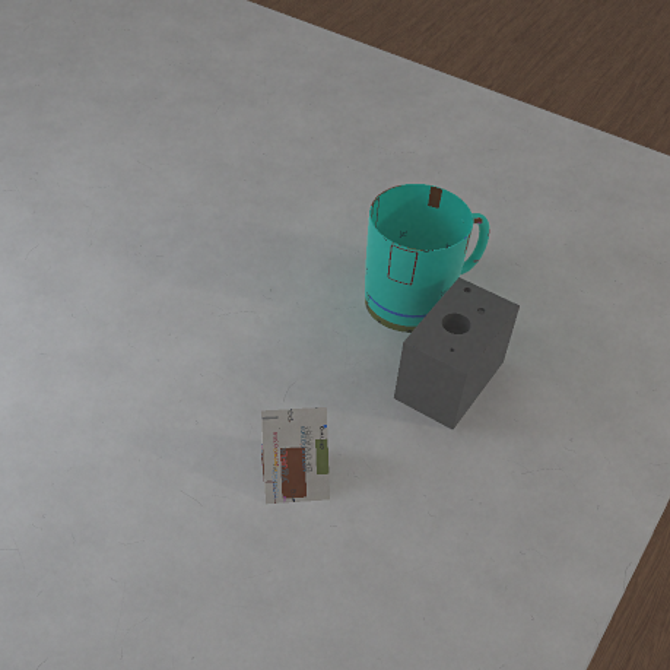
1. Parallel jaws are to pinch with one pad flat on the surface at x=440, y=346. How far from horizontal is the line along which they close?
90 deg
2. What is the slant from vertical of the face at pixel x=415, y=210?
2 deg
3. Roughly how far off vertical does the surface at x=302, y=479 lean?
40 deg
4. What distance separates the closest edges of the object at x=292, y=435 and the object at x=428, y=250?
0.16 m
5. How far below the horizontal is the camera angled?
47 deg
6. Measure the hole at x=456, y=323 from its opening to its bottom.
0.02 m
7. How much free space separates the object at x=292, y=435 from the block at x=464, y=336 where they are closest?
0.09 m
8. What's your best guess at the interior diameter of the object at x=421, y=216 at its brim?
0.09 m
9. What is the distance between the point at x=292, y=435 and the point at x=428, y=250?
0.20 m
